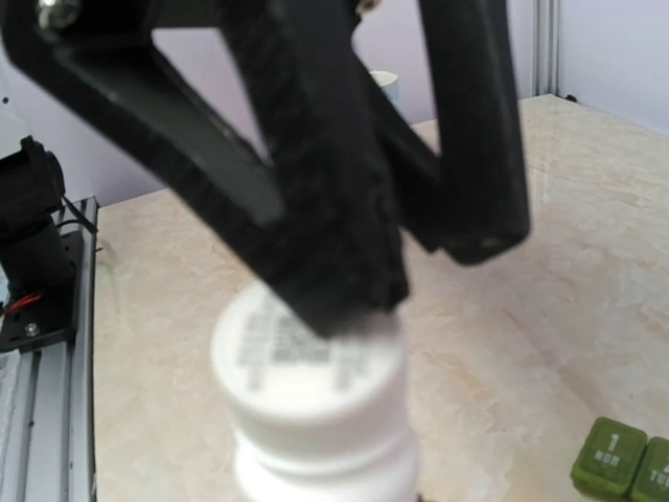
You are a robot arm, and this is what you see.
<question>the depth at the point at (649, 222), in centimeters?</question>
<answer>45.0 cm.</answer>
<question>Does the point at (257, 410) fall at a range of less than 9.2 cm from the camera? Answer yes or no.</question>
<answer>Yes.</answer>
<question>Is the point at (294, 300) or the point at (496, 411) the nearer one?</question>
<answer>The point at (294, 300).</answer>
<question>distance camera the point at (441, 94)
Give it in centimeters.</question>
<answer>8.0 cm.</answer>
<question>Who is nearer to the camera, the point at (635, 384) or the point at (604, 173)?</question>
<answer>The point at (635, 384).</answer>
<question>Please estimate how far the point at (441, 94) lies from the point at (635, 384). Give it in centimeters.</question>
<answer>29.6 cm.</answer>
